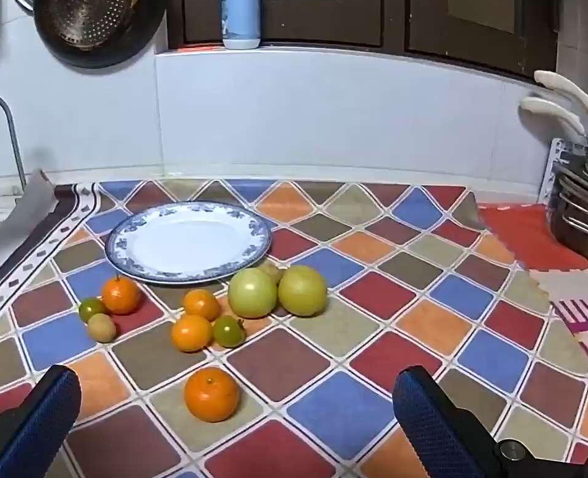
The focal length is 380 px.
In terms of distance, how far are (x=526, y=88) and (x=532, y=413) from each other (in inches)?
22.11

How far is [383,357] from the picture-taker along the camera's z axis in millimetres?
336

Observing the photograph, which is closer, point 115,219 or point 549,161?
point 115,219

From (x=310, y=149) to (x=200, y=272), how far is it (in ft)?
0.964

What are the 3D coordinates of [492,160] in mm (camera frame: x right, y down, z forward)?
(374, -145, 632)

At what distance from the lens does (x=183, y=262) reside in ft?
1.483

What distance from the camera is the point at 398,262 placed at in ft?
1.586

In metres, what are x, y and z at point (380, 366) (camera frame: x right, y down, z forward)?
(0.081, 0.113, 0.327)

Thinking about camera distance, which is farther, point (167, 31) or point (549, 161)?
point (549, 161)

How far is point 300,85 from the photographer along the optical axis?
55.7cm

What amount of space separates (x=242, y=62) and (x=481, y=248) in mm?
455

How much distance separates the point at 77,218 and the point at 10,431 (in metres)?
0.578

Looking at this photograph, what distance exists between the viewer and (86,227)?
1.716 feet

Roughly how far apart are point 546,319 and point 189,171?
0.574 m

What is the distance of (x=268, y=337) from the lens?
352mm

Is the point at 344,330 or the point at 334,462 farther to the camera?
the point at 344,330

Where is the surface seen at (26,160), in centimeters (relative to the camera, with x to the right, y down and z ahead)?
(-48.7, -15.4, 56.8)

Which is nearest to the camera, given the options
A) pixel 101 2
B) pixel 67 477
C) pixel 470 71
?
pixel 67 477

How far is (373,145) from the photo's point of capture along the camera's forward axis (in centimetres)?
61.2

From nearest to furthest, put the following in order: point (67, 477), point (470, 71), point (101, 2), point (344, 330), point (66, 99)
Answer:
point (67, 477), point (344, 330), point (101, 2), point (66, 99), point (470, 71)

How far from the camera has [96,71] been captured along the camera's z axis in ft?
1.682

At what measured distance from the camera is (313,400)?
289 mm

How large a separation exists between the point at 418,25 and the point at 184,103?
429 millimetres
